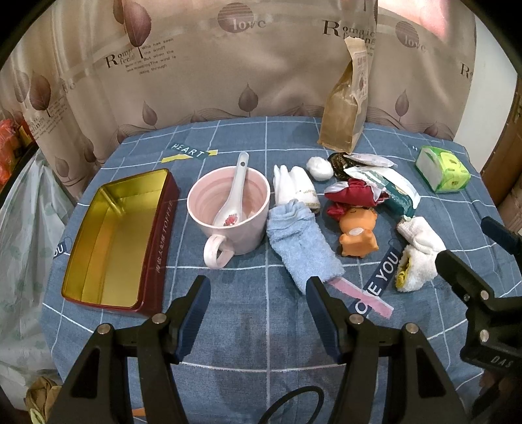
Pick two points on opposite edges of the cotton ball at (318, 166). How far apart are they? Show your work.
Real size: about 4.9 cm
Opposite edges: (311, 157), (329, 180)
Size in the image = sqrt((329 - 311)^2 + (180 - 157)^2) = 29 px
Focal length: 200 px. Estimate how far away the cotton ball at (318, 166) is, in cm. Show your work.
Distance = focal length * real size / size in the image = 200 * 4.9 / 29 = 33.8 cm
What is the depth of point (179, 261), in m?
0.262
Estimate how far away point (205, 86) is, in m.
0.408
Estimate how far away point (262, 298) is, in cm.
22.2
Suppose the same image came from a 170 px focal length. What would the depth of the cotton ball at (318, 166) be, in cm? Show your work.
Distance = focal length * real size / size in the image = 170 * 4.9 / 29 = 28.7 cm
